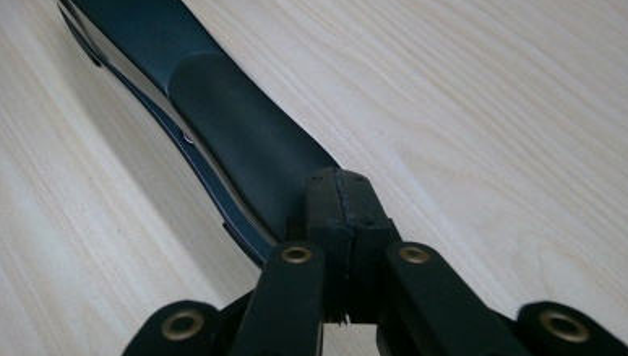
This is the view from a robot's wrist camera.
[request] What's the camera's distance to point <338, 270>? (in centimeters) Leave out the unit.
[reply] 8.4
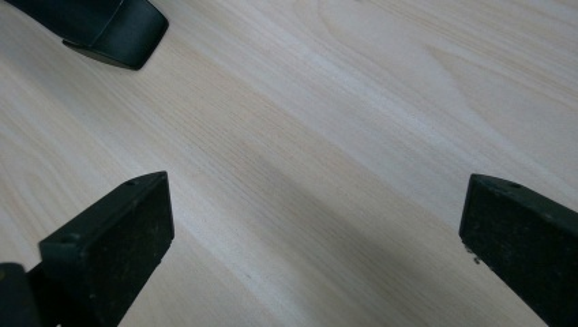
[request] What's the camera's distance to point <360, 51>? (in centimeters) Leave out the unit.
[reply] 15.7
